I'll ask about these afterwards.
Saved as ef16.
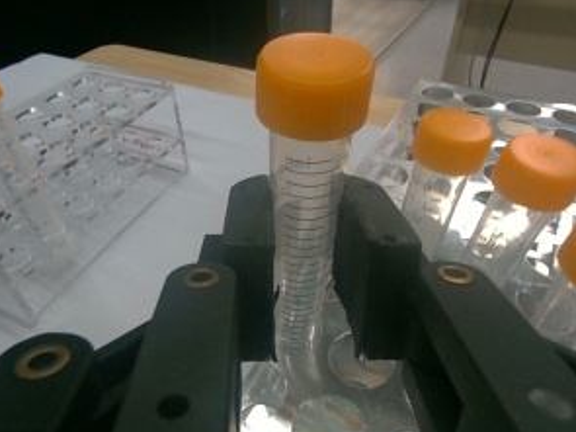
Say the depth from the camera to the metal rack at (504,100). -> That's 25.1 centimeters.
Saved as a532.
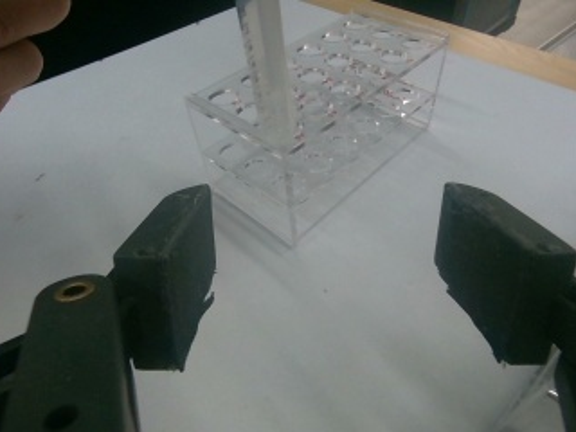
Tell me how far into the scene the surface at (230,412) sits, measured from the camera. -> I'd say 17.6 centimeters.
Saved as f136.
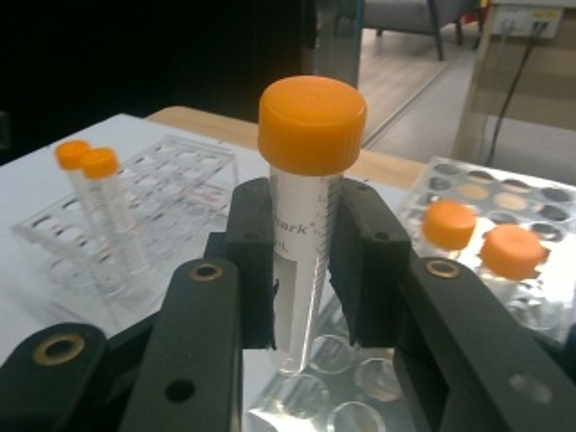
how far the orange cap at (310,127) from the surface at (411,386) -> Close to 5.2 centimeters.
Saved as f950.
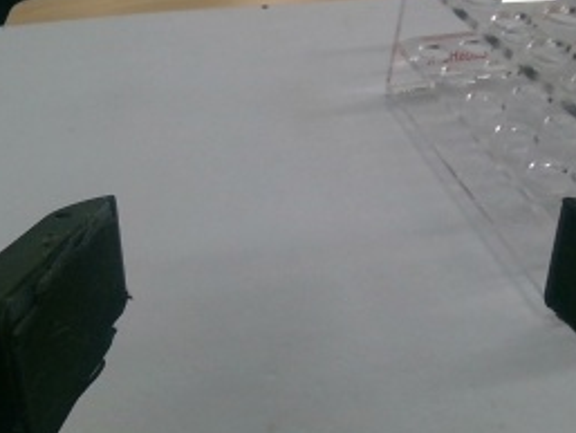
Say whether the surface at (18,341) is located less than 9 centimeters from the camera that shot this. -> yes
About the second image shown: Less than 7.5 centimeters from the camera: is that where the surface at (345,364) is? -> no
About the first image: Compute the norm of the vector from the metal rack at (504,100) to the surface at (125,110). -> Best guess: 22.8 centimeters.
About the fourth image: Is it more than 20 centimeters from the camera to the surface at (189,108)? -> yes
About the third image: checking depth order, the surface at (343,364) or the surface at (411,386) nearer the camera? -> The surface at (411,386), it seems.
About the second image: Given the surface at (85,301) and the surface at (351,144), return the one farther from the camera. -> The surface at (351,144) is deeper.
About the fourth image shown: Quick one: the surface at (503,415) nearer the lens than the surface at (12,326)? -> no
